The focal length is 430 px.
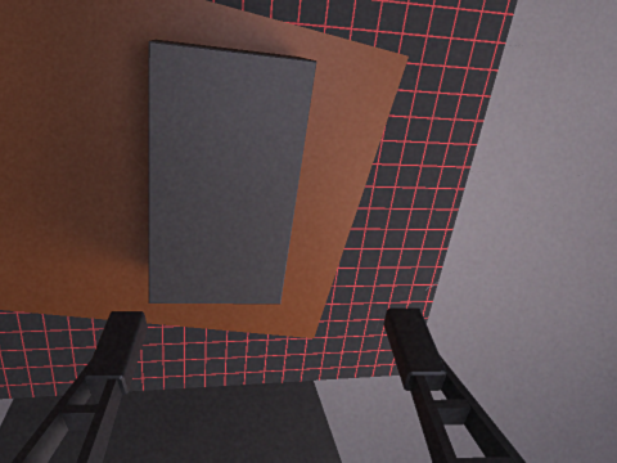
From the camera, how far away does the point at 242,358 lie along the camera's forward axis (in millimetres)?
393

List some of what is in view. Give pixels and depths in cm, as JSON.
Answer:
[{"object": "box", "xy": [223, 170], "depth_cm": 26.2}]

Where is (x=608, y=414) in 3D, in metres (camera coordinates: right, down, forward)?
(1.283, 0.788, 1.969)

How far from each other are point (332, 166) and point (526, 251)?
4.345ft

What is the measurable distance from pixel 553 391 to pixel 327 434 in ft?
4.809

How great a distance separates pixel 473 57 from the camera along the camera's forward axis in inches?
12.83

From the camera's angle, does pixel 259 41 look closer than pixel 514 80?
Yes

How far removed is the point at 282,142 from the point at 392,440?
1733mm

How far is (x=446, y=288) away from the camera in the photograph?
1450mm

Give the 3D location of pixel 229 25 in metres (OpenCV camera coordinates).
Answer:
(-0.052, -0.134, 0.275)

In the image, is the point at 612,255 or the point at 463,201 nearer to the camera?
the point at 463,201

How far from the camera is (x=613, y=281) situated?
1.617 meters

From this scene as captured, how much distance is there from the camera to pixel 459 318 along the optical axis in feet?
4.989

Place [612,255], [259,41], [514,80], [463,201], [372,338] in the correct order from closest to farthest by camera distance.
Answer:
[259,41], [372,338], [514,80], [463,201], [612,255]

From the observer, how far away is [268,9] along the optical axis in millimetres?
277

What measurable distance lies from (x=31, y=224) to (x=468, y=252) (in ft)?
4.327

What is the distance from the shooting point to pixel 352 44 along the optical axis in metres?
0.300

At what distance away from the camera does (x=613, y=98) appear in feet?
4.245
